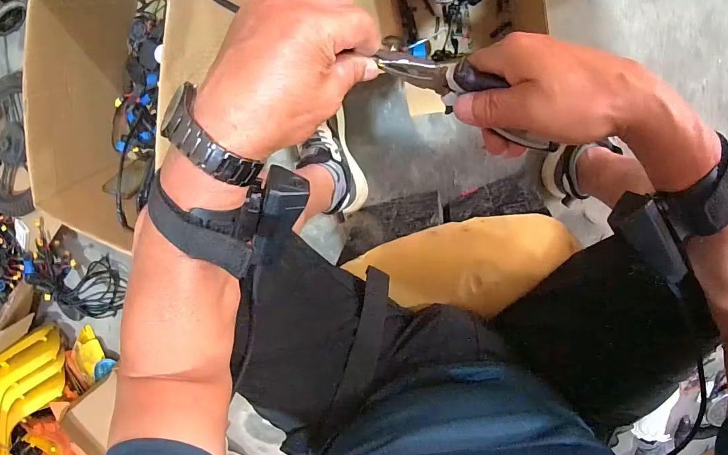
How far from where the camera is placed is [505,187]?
683 mm

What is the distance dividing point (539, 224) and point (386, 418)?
28.7 centimetres

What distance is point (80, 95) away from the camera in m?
0.622

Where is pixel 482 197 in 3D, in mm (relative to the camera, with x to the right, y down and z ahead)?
(205, -51, 695)

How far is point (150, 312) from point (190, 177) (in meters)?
0.105

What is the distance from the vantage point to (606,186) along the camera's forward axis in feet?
1.715

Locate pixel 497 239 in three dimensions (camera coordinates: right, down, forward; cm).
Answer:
(15.6, 1.5, 47.0)

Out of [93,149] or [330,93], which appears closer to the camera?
[330,93]

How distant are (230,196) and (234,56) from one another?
0.262ft

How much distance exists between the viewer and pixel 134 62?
0.724 meters

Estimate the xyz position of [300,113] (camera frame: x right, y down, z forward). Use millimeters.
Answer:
(-34, -61, 215)

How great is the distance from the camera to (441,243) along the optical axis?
506 mm

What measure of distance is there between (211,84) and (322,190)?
437mm

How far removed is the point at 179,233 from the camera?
0.233 meters

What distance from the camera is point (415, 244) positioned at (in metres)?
0.522

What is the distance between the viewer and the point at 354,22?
0.674 ft

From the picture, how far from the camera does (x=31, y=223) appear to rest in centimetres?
86.7

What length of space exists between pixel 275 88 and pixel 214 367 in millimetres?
211

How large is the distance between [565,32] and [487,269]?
46.4 cm
